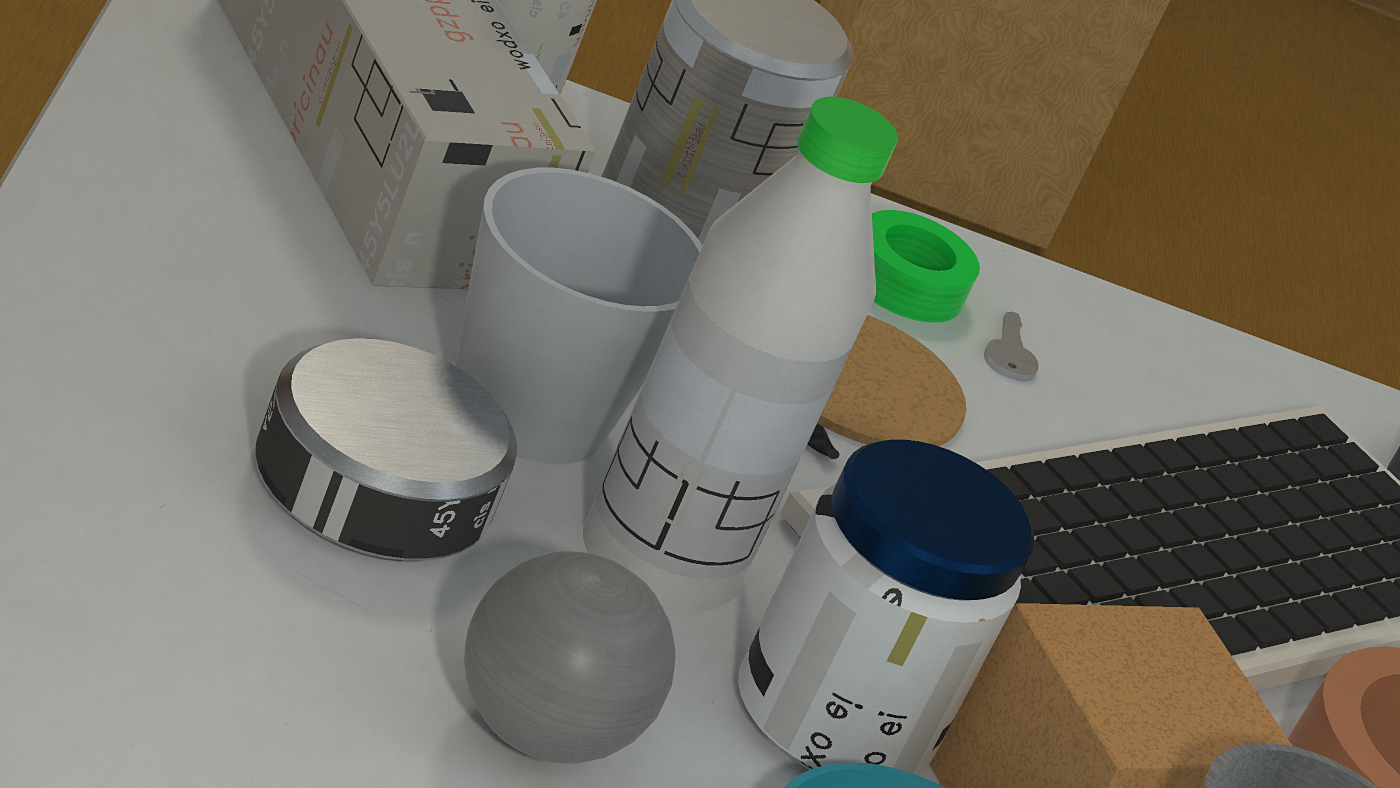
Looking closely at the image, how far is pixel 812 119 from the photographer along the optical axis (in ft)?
3.395

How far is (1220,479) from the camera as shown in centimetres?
128.1

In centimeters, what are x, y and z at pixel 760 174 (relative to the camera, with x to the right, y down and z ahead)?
(2.4, -8.5, 125.6)

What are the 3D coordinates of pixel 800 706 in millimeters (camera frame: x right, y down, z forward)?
(33, 102, 1056)

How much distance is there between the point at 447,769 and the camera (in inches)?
39.69

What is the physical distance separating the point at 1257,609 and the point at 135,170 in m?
0.455

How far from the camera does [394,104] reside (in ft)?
3.925

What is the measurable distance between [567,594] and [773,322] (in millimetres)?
120

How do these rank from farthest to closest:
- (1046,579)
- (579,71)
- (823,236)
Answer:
(579,71) > (1046,579) > (823,236)

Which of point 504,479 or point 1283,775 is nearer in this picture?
point 1283,775

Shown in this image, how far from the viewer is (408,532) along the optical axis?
1.071 metres

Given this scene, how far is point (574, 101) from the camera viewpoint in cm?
137.9

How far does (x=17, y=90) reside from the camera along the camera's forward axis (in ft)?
9.204

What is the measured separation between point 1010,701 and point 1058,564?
0.487 feet

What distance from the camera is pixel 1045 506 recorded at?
4.014 ft

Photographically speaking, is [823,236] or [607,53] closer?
[823,236]
